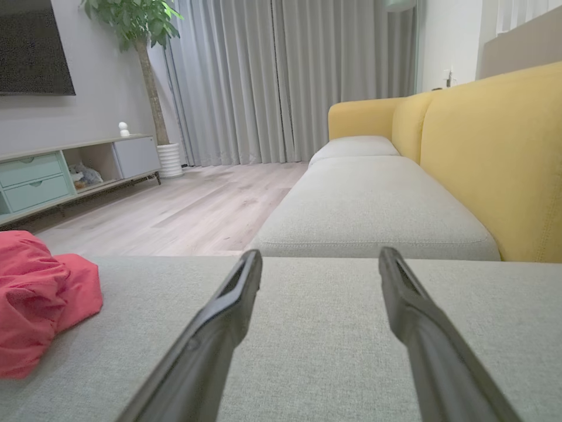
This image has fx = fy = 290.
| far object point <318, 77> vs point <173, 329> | Point <318, 77> |
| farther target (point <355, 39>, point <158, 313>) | Point <355, 39> |
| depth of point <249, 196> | 2.42 m |
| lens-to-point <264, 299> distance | 0.36 m |
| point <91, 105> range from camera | 2.87 m |
